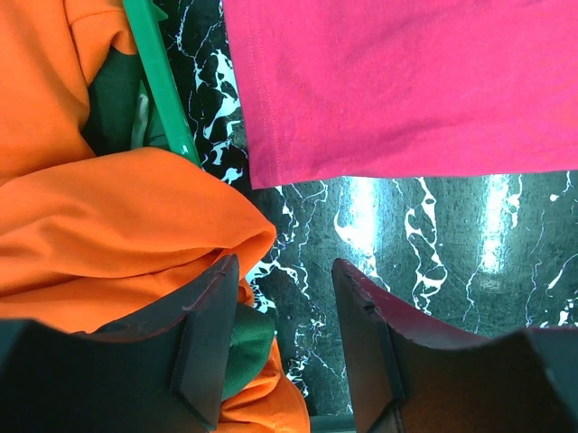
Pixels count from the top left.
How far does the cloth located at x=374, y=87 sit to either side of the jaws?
Right by 5.8 cm.
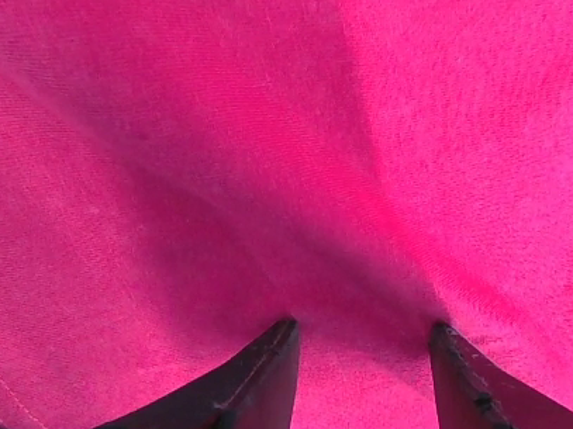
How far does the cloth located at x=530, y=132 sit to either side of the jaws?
Right by 4.0 cm.
